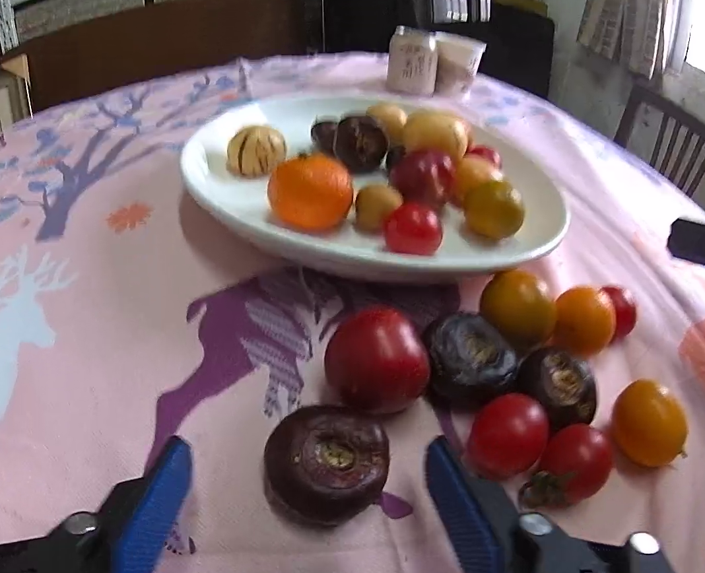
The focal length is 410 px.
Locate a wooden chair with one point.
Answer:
(683, 154)

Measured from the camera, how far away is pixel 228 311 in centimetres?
18.6

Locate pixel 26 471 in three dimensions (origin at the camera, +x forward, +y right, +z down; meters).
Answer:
(0.108, -0.127, 0.069)

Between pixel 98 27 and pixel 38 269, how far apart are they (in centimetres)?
107.4

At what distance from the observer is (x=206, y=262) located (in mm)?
210

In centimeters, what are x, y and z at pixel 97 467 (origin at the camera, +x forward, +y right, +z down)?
(11.9, -9.5, 6.6)

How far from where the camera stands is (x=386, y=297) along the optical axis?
7.94 inches

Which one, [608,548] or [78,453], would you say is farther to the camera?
[78,453]

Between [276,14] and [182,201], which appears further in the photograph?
[276,14]

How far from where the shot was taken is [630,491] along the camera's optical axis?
0.420ft

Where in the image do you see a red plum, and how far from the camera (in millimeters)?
[376, 359], 133 millimeters

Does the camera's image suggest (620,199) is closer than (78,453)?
No

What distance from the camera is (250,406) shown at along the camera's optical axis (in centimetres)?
15.0

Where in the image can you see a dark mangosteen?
(327, 465)

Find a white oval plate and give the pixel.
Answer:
(531,240)

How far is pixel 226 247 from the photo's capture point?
0.219 meters

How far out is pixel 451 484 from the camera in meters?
0.090

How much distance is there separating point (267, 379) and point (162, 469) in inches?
2.99

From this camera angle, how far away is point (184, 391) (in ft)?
0.496

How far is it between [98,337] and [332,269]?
0.116 m

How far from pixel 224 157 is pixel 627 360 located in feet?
0.938
